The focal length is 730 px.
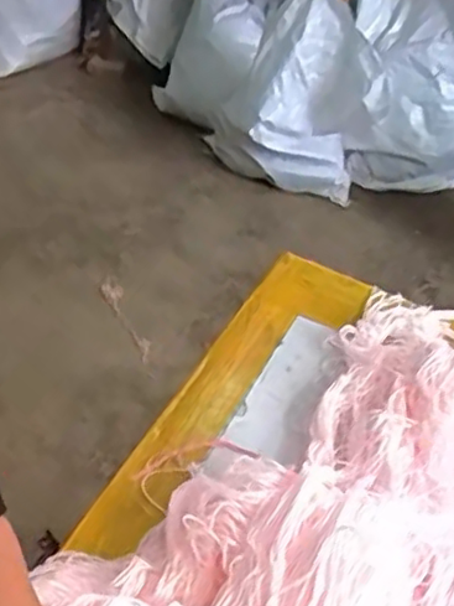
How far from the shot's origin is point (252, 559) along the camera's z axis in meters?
0.401

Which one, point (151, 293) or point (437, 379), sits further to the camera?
point (151, 293)

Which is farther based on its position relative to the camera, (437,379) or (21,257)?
(21,257)

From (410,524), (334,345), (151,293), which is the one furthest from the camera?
(151,293)

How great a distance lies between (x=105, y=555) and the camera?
45.6 cm

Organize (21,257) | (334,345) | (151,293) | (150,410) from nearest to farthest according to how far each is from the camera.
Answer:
(334,345) < (150,410) < (151,293) < (21,257)

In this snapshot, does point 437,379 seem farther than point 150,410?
No

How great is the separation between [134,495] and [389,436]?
190 mm

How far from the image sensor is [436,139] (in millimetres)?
2060

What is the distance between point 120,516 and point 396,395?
231 millimetres

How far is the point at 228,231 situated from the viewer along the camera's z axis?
1901 mm

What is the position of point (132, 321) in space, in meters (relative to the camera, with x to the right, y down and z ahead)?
(-0.210, 0.045, 1.632)

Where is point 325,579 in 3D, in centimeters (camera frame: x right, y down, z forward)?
(5.5, 15.2, 38.4)

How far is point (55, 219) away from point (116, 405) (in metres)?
0.754

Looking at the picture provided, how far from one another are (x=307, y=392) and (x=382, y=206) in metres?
1.516

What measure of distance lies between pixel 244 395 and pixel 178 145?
1.754 m

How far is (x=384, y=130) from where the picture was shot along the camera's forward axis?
6.523 feet

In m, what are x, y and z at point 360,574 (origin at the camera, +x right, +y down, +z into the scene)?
(0.075, 0.152, 0.392)

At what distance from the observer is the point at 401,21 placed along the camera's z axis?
193.4 centimetres

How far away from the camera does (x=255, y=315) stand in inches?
25.16

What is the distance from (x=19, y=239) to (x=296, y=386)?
1.472 meters

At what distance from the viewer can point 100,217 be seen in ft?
6.665

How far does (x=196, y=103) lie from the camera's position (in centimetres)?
217.5
